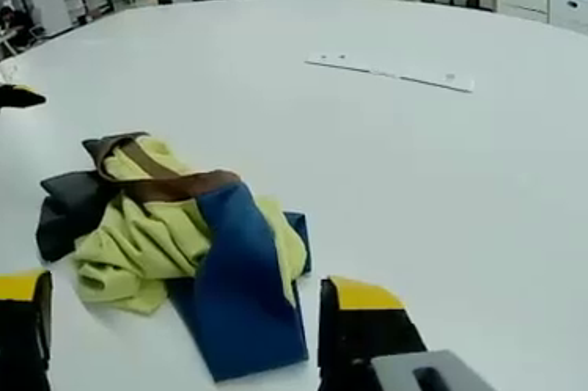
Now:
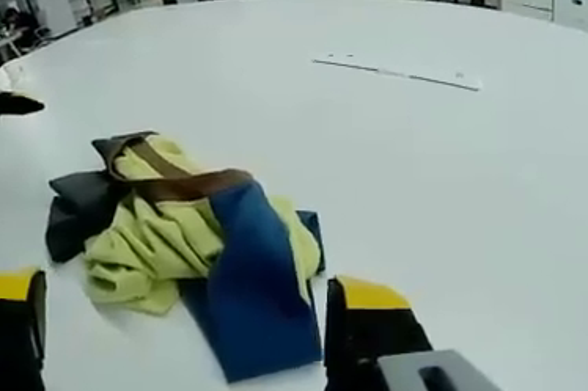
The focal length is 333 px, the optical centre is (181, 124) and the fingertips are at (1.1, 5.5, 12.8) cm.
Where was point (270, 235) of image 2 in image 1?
[256, 236]
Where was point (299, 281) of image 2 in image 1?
[284, 282]
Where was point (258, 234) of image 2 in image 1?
[244, 235]
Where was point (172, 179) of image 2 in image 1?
[160, 180]
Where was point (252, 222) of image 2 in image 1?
[238, 223]
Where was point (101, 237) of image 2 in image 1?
[90, 237]
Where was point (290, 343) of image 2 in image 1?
[275, 343]
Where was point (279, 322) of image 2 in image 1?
[264, 322]
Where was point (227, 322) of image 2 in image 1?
[213, 322]
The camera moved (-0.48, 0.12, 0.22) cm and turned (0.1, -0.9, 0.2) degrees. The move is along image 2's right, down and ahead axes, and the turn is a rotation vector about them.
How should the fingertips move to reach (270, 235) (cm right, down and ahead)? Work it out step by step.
In image 1: (256, 236)
Lens distortion: small
Without the rotation = (256, 236) rotated by (-0.1, 0.9, -0.2) degrees = (262, 237)
Disparity in x = 262 - 270 = -8 px, too small to triangulate
Depth by eye ≈ 17.5 cm
Right of the camera ≈ 5.0 cm
Down from the camera ≈ 6.3 cm
From the fingertips = (right, down, depth) - fingertips = (5.0, 6.3, 17.5) - (1.1, 5.5, 12.8) = (3.9, 0.8, 4.7) cm
Would the fingertips close on that exact spot? no
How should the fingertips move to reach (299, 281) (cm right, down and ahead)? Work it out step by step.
In image 1: (284, 282)
Lens distortion: too large to triangulate
Depth by eye ≈ 16.1 cm
Right of the camera ≈ 6.5 cm
Down from the camera ≈ 8.7 cm
From the fingertips = (right, down, depth) - fingertips = (6.5, 8.7, 16.1) - (1.1, 5.5, 12.8) = (5.4, 3.2, 3.3) cm
Would the fingertips close on that exact spot? no
